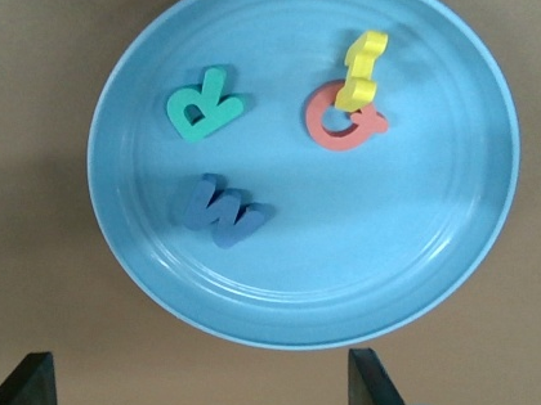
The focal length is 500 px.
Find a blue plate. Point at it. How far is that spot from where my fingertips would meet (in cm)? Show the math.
Where the fingertips would meet: at (203, 356), depth ≈ 16.4 cm
Blue plate: at (378, 228), depth ≈ 25.9 cm
Forward = object depth − fingertip depth = 25.9 − 16.4 = 9.5 cm
Right of the fingertips ≈ 8.4 cm
Down from the fingertips ≈ -3.2 cm
Distance = √(forward² + right² + down²) = √(9.5² + 8.4² + (-3.2)²) = 13.1 cm
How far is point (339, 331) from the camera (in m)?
0.271
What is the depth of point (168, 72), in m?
0.227
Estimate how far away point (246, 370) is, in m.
0.316
